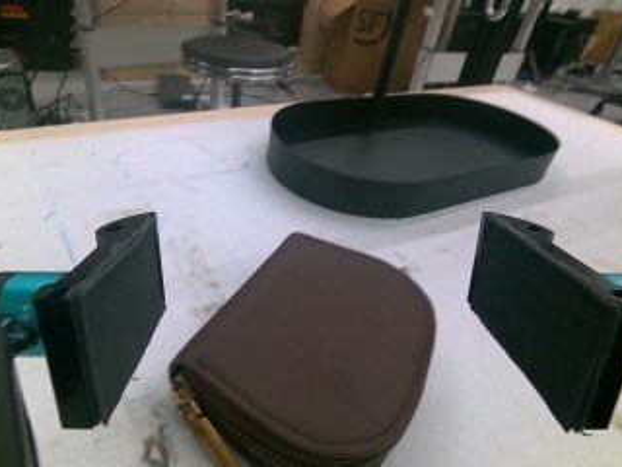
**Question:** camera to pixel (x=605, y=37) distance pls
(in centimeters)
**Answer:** roughly 373.4 cm

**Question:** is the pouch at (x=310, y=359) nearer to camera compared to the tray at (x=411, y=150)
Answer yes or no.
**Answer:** yes

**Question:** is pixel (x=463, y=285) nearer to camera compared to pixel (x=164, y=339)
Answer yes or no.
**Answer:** no

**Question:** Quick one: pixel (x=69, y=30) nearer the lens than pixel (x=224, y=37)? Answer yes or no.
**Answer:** no

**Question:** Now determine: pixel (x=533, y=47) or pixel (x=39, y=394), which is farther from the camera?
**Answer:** pixel (x=533, y=47)

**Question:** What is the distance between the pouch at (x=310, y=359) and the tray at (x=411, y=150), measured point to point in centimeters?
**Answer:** roughly 30.5 cm

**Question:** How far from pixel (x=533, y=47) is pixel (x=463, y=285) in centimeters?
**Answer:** roughly 406.7 cm

